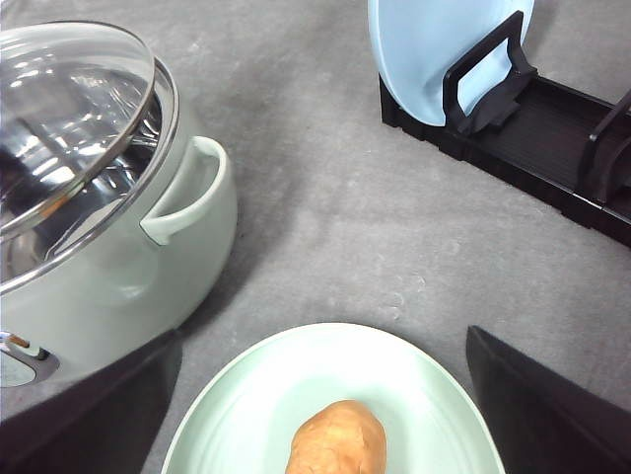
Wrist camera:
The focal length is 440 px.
Need to know if the spot at pixel x=22, y=169 is further from the camera than the spot at pixel x=307, y=96. True or false?

False

Okay, the spot at pixel x=504, y=286 versus the spot at pixel x=327, y=414: which one's closer to the camera?

spot at pixel x=327, y=414

Can you tell if the spot at pixel x=113, y=379 is more than 200 mm away from the camera? True or false?

False

Which of the spot at pixel x=20, y=304 and the spot at pixel x=327, y=352 is at the front, depth-wise?

spot at pixel x=20, y=304

How distant is the spot at pixel x=113, y=379 from the spot at pixel x=20, y=304 (mm)? Digits only.

186

Not the pixel distance, the real one: how far is the spot at pixel x=327, y=414 from the spot at pixel x=307, y=96 (mm)? Digits only.

347

What's the length of the vector from the spot at pixel x=22, y=169 to the spot at pixel x=504, y=286 (mm)? Digits only.

408

